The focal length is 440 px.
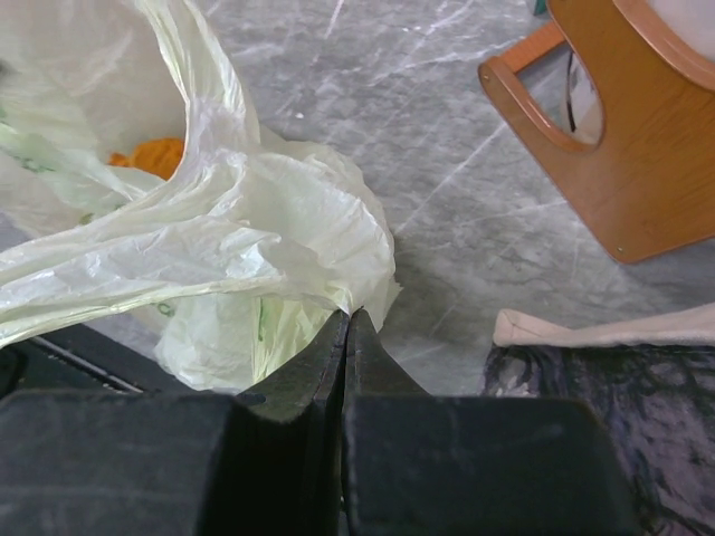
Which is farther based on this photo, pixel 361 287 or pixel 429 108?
pixel 429 108

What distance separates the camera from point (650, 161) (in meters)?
0.225

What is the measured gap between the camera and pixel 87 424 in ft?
0.108

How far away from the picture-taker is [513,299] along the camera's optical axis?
13.56 inches

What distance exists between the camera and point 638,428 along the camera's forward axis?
0.181 m

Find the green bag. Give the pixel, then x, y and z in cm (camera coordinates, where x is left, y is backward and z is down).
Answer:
[223,235], at (4.5, -14.0, -1.0)

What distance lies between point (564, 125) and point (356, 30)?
206 mm

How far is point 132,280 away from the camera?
12.8 cm

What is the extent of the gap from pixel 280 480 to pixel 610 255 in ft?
1.124

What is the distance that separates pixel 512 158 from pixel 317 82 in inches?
7.32

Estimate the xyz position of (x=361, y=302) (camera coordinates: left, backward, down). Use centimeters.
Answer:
(0.1, -14.3, 1.2)

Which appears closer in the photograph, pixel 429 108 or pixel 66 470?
pixel 66 470

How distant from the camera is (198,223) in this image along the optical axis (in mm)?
138

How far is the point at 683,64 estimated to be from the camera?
174 mm

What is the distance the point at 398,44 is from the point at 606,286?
270mm

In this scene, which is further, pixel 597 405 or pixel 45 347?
pixel 45 347

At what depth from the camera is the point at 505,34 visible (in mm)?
373

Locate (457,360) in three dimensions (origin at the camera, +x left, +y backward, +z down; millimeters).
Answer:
(-72, -346, 74)
